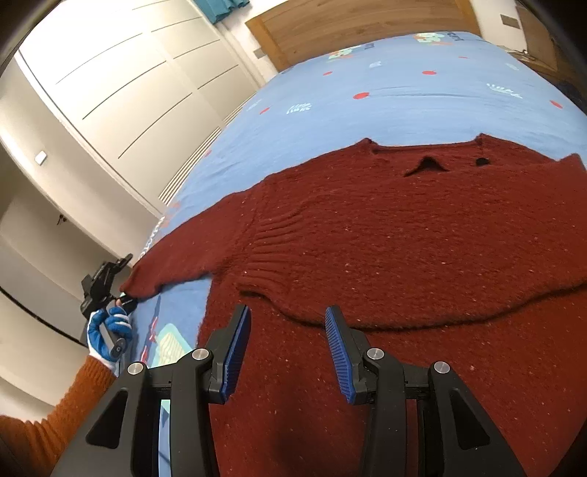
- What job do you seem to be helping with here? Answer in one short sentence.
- I seem to be helping to spread out or fold a garment.
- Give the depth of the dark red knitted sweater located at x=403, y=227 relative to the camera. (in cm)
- 19.4 centimeters
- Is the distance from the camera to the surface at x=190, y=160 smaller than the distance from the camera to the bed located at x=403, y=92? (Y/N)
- N
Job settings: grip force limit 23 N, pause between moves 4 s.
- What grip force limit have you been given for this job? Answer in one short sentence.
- My grip force limit is 23 N.
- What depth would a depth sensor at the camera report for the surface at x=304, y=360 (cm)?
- 18.2 centimeters
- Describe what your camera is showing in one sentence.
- A dark red knitted garment is spread out on a bed with a light blue patterned cover, while a black gripper held by a gloved hand pinches the end of one sleeve and another gripper's dark fingers show in the foreground.
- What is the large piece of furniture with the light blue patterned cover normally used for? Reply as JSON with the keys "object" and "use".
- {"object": "bed", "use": "sleeping and resting"}
